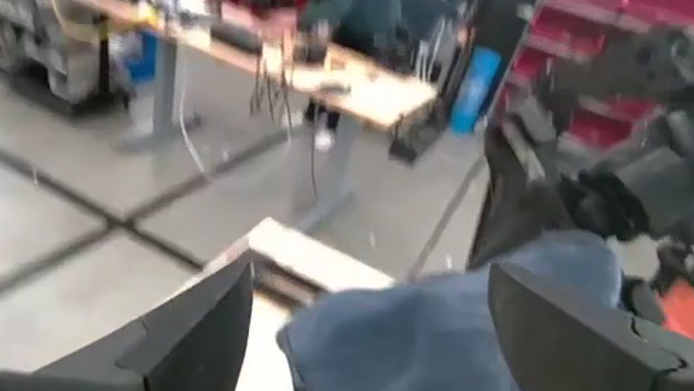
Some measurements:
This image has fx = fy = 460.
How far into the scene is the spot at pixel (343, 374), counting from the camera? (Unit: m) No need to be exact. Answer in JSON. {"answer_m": 0.22}
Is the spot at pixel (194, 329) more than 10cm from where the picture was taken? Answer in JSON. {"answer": false}
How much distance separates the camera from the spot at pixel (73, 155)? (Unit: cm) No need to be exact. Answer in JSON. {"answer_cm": 250}
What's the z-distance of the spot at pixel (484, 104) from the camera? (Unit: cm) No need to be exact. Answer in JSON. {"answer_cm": 435}
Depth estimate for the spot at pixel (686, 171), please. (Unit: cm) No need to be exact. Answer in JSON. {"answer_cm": 28}
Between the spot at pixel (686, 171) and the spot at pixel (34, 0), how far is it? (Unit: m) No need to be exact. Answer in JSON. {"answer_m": 3.17}
